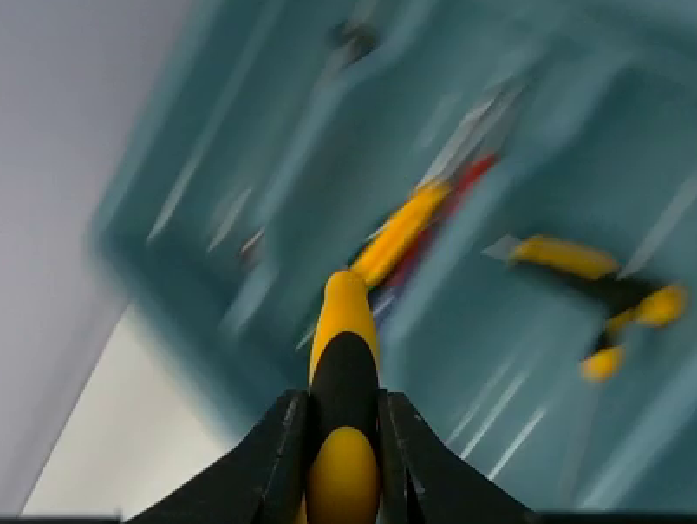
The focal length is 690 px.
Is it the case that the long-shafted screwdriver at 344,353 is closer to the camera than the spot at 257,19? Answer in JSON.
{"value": true}
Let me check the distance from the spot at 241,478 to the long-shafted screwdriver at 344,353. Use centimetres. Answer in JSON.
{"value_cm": 5.4}
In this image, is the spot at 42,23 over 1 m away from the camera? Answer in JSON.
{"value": false}
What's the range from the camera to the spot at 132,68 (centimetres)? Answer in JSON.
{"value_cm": 52.6}
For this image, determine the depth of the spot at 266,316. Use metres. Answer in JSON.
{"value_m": 0.434}
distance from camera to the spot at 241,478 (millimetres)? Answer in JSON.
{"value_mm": 92}
